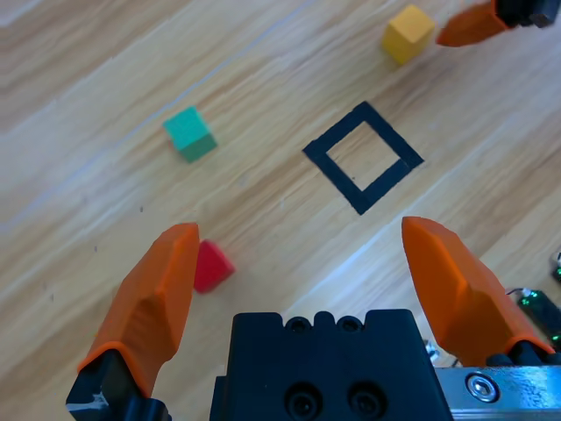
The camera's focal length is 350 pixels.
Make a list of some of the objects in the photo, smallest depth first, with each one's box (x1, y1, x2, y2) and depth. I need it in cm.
red cube: [194, 239, 235, 293]; 34.4 cm
green cube: [164, 107, 217, 162]; 37.7 cm
yellow cube: [382, 5, 436, 64]; 39.1 cm
black square frame: [303, 102, 423, 215]; 40.9 cm

